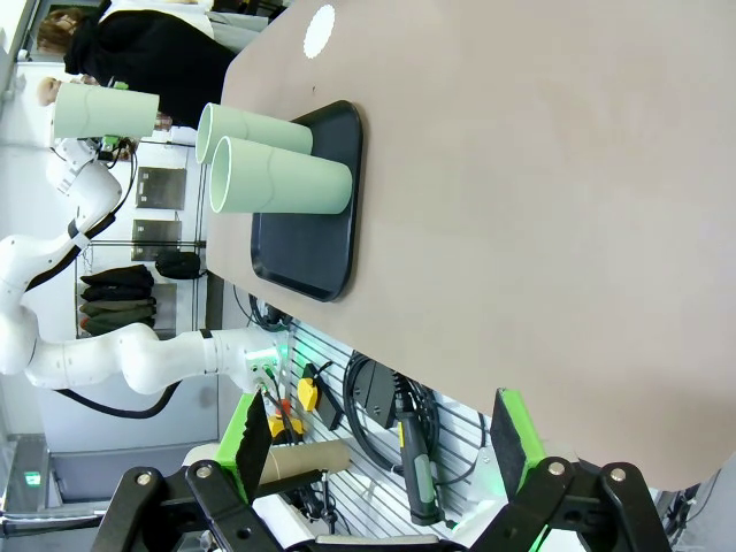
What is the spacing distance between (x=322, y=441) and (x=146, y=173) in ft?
12.512

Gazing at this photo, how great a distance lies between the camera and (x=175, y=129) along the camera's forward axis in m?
3.688

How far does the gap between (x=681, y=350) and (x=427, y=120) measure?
31.4 centimetres

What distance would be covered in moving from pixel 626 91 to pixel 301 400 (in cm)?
80.9

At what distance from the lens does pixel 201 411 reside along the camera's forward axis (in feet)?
14.273

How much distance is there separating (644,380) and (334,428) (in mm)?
679

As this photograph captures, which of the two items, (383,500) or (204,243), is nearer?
(383,500)

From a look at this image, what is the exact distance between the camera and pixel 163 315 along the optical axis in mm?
4063

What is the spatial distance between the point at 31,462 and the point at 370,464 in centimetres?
497.6

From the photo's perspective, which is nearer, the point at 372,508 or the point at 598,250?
the point at 598,250

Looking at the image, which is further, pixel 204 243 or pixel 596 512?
pixel 204 243

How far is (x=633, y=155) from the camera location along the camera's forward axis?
0.768ft

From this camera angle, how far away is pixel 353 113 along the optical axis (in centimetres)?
48.8

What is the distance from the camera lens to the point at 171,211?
12.785ft

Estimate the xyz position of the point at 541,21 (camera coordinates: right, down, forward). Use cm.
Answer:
(14.4, -22.4, 28.0)

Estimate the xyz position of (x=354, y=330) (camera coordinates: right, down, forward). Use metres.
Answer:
(-0.019, 0.053, 0.504)

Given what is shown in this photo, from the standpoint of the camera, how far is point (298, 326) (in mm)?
939

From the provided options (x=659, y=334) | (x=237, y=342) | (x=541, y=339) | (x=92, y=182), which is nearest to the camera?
(x=659, y=334)

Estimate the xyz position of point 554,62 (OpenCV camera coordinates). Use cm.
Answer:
(14.7, -17.9, 27.6)

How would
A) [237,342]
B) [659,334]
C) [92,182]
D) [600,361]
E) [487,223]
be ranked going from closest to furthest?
[659,334]
[600,361]
[487,223]
[92,182]
[237,342]

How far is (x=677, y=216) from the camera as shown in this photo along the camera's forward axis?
0.212 metres

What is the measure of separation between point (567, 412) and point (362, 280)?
283mm

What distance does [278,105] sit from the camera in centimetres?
70.0
